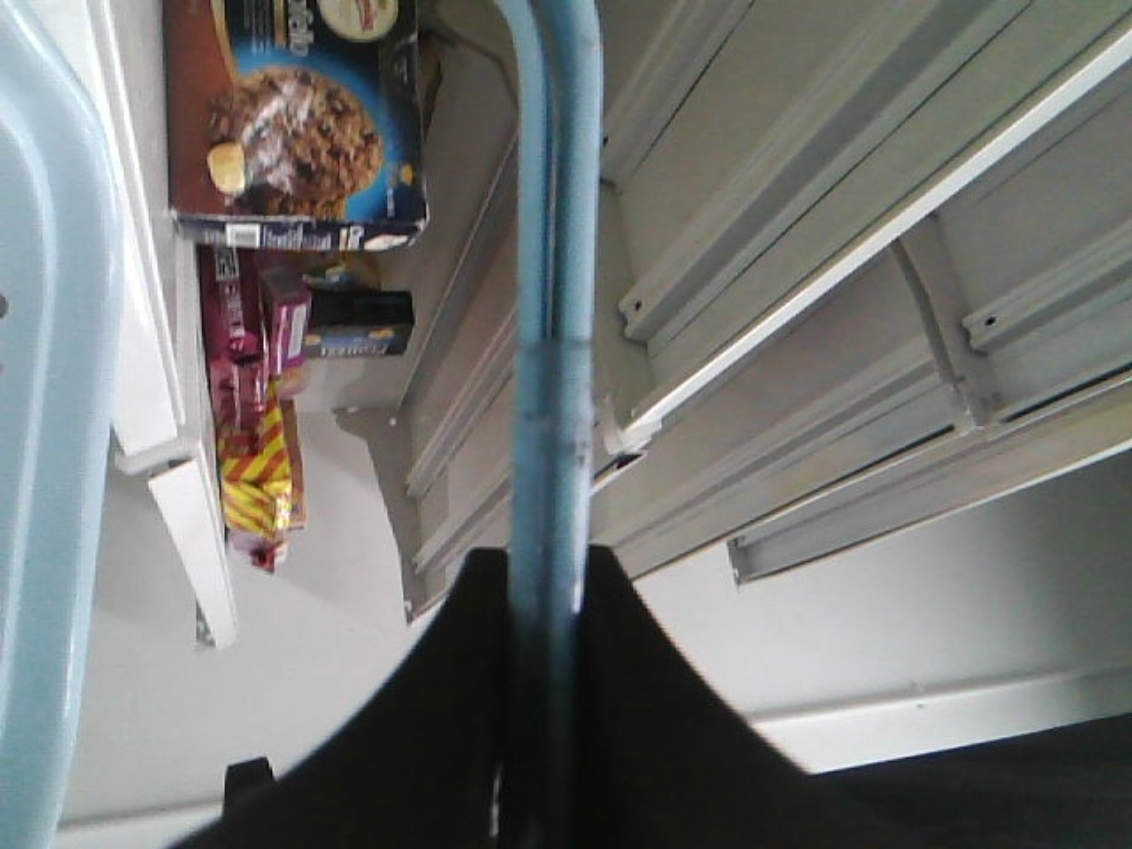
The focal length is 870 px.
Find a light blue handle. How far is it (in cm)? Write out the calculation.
Location: (61, 229)
Edge pixels: (61, 57), (61, 807)
Size in pixels = 807 − 57 = 750 px
Physical size ≈ 18.5 cm
Distance from the camera = focal length × physical size / size in pixels = 870 × 18.5 / 750 = 21.5 cm
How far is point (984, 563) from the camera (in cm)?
171.5
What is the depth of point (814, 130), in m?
0.40
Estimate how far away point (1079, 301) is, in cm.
57.2
